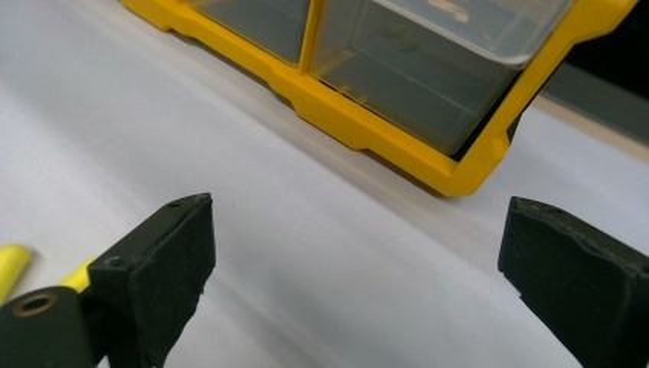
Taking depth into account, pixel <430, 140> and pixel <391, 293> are 98 mm apart.
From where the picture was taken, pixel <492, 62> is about 159 mm away.
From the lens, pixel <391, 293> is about 162 mm away.
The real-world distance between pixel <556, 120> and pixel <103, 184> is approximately 370 mm.
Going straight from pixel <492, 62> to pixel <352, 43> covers 81 mm.
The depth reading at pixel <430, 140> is 206 mm.
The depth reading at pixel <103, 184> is 166 mm.
